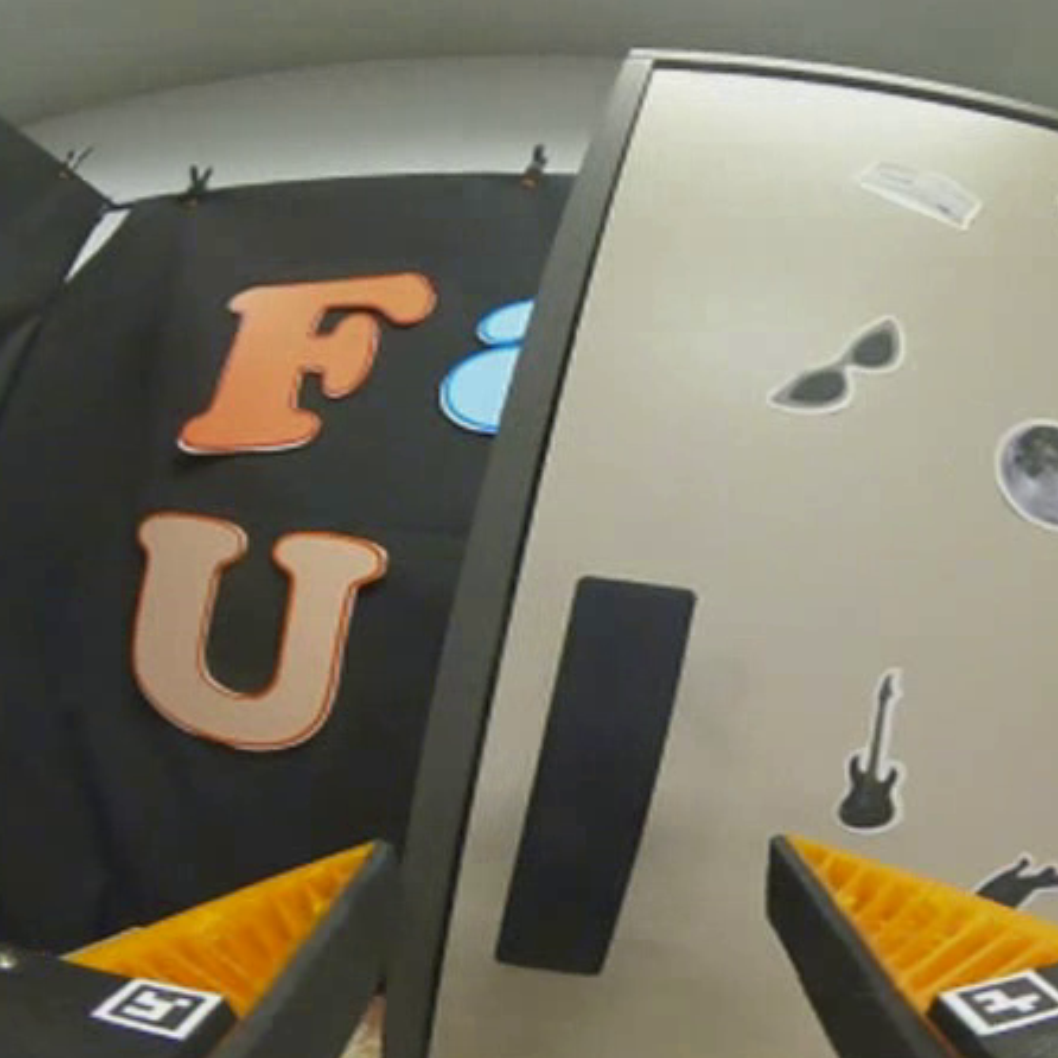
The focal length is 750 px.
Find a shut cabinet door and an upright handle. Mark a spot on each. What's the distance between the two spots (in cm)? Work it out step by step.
Shut cabinet door: pixel (959, 636), depth ≈ 21.7 cm
Upright handle: pixel (596, 774), depth ≈ 21.6 cm
Offset across the image ≈ 12.5 cm
Depth offset = 21.7 − 21.6 = 0.1 cm
Total distance = √(offset across the image² + depth offset²) = √(12.5² + 0.1²) = 12.5 cm
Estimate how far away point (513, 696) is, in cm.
22.3
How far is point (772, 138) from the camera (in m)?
0.269
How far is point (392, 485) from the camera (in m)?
0.791
